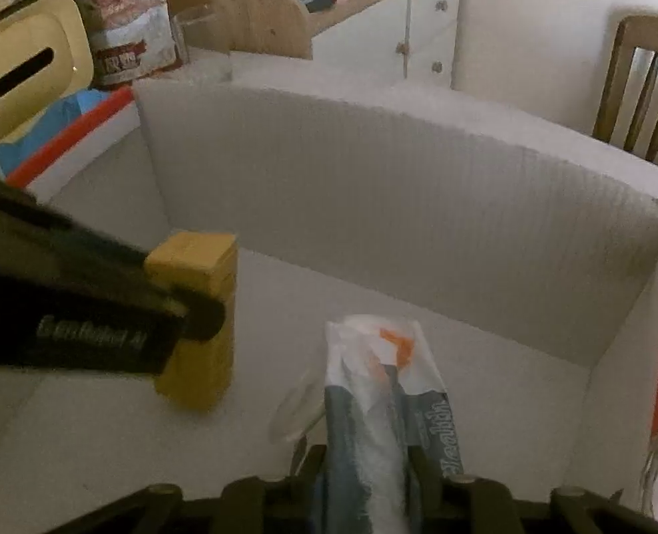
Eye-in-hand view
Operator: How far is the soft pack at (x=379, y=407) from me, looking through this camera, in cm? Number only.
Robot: 13.0
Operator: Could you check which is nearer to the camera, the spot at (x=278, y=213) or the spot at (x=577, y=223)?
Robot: spot at (x=577, y=223)
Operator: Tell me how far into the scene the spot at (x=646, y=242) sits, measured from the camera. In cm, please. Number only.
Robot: 16.5
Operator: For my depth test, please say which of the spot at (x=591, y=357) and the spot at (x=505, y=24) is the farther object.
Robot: spot at (x=505, y=24)
